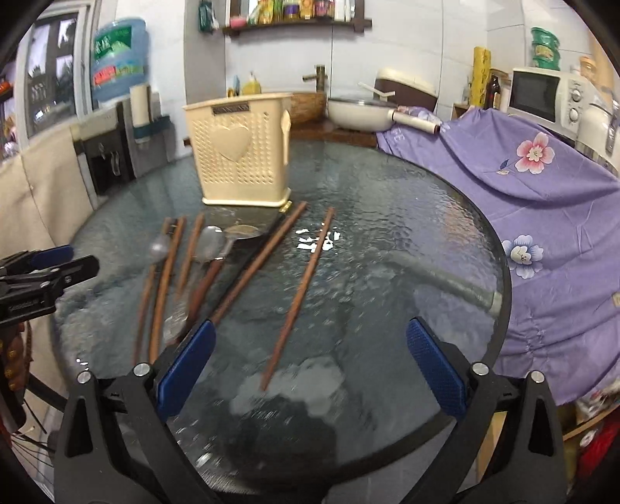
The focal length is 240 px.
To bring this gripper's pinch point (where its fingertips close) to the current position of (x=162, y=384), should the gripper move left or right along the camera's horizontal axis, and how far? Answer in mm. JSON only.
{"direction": "left", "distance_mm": 54}

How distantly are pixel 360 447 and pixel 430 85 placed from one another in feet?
4.120

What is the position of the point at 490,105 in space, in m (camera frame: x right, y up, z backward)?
(0.798, 0.637, -0.673)

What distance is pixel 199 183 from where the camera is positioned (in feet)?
1.393

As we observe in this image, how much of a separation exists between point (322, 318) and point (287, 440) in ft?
0.350

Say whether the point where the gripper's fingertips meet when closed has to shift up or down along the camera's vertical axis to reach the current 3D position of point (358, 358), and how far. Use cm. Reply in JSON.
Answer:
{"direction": "down", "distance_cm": 4.7}

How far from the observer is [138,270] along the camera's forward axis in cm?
23.3

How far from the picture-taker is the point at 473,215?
1.145 ft

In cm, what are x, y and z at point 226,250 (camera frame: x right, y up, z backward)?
(-9.2, 0.0, -25.3)

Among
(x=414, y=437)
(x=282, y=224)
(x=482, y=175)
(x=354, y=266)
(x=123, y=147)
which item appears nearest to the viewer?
(x=414, y=437)

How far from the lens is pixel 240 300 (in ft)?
0.693

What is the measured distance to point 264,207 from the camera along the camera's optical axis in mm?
343

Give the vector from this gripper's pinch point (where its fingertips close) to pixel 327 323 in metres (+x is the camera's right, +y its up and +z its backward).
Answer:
(0.014, -0.026, -0.065)

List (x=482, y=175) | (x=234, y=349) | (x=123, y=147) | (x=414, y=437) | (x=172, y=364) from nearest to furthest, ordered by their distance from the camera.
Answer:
1. (x=172, y=364)
2. (x=414, y=437)
3. (x=234, y=349)
4. (x=482, y=175)
5. (x=123, y=147)

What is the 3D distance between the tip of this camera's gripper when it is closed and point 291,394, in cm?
6.8

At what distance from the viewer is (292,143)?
659mm

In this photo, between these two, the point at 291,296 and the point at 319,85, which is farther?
the point at 319,85

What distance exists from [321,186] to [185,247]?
0.244m

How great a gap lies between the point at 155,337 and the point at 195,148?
0.258 meters

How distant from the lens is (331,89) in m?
1.046

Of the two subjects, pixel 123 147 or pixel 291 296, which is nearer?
pixel 291 296

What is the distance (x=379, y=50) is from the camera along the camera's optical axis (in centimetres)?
86.7

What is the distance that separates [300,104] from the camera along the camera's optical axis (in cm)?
78.7

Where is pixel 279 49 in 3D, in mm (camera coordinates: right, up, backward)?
(-161, 1060, -918)

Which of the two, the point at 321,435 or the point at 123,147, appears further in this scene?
the point at 123,147

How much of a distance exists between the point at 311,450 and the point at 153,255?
9.70 inches

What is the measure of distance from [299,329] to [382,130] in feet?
2.763
